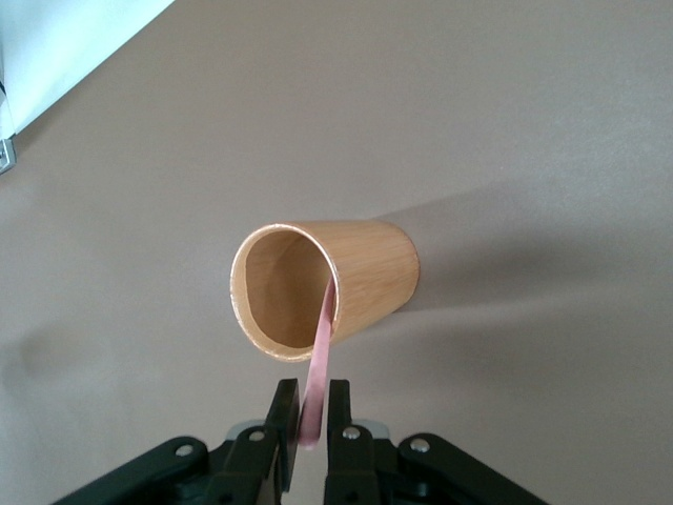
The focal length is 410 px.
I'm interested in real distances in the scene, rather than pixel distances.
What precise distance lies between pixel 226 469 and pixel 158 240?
430mm

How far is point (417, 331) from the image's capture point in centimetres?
33.5

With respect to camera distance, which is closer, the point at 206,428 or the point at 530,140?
the point at 530,140

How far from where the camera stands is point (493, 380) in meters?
0.308

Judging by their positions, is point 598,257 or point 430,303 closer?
point 598,257

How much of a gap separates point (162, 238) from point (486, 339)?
370 millimetres

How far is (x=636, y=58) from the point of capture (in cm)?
25.1

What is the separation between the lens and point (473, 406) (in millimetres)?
318

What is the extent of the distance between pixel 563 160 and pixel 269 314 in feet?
0.740

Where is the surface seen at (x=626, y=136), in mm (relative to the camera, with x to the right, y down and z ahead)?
(183, -75, 256)

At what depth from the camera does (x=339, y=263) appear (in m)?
0.225

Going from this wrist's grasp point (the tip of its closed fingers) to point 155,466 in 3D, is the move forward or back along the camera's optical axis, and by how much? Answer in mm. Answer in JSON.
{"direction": "back", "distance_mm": 62}

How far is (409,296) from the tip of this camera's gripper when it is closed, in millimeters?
180

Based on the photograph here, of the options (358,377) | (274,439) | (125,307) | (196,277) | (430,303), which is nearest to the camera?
(274,439)

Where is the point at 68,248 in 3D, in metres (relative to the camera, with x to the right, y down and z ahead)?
(-0.385, -0.008, 0.574)

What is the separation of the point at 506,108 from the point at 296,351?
222 mm

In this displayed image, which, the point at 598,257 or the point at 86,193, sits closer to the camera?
the point at 598,257

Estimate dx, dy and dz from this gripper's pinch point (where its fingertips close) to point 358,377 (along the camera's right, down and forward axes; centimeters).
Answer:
(2.8, 5.1, 20.1)

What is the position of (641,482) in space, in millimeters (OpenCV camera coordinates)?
(201, 151, 268)

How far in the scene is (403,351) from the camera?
34.2 centimetres

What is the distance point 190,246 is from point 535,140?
1.167 feet

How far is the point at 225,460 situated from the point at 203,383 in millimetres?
383

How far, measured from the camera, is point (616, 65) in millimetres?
255

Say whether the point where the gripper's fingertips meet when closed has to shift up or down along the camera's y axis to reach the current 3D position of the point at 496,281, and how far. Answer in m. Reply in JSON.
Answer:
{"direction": "up", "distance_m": 0.039}

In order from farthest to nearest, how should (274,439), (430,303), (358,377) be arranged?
(358,377) > (430,303) > (274,439)

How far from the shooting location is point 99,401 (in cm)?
57.0

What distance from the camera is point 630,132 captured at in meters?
0.255
